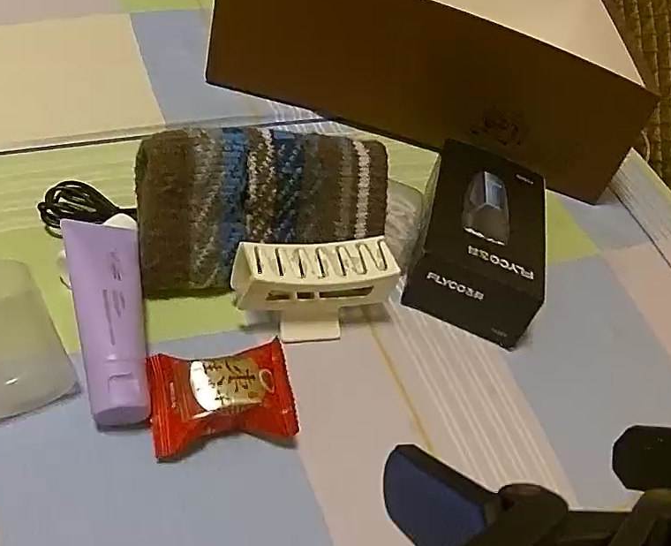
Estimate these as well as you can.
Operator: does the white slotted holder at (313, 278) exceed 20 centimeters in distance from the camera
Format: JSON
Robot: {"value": true}
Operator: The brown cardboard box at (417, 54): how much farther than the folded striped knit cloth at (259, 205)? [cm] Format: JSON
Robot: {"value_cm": 10.6}
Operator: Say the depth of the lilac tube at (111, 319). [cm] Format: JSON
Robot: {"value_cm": 30.0}
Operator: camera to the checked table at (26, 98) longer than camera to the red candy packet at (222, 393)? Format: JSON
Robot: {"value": true}
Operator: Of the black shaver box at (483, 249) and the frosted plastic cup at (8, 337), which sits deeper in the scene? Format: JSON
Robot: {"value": "black shaver box"}
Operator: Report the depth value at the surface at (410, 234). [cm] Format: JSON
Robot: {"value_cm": 41.1}
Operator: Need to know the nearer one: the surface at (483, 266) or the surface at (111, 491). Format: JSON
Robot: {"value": "surface at (111, 491)"}
